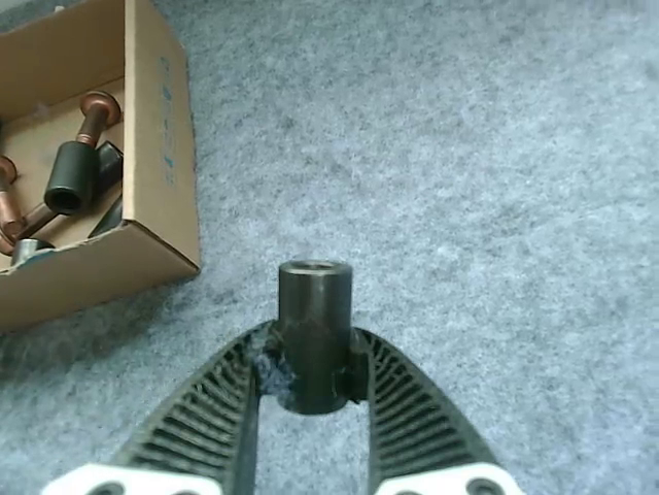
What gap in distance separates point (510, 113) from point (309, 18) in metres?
0.134

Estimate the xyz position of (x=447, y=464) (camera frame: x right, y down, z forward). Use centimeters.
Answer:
(1.8, 3.7, 8.0)

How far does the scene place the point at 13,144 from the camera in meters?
0.285

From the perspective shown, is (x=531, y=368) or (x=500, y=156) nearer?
(x=531, y=368)

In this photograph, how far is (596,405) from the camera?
15.3 centimetres

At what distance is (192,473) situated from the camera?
7.8cm

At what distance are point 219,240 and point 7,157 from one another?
6.53 inches

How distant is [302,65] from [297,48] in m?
0.014

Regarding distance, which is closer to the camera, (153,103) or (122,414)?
(122,414)

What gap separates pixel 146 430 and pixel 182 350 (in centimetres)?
12.3

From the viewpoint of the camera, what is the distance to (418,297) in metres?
0.183

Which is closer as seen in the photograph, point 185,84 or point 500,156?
point 500,156

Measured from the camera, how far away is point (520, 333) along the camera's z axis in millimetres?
168

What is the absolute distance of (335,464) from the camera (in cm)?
16.6

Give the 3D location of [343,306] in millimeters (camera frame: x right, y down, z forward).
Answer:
(0, 14, 109)

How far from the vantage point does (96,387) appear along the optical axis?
0.204 metres

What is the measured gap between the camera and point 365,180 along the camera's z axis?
8.37 inches
